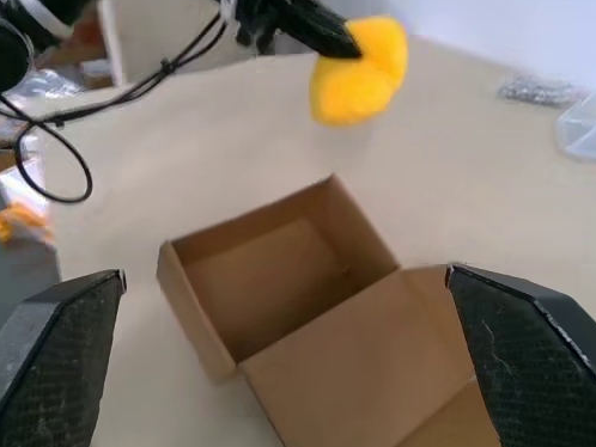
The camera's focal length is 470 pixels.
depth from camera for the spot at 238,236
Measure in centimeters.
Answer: 34.9
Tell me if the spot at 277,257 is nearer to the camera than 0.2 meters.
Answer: no
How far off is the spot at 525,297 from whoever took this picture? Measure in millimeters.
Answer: 77
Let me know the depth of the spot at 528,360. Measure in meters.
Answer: 0.073
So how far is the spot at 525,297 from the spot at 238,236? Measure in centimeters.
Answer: 28.4
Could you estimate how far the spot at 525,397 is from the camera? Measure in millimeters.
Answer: 75
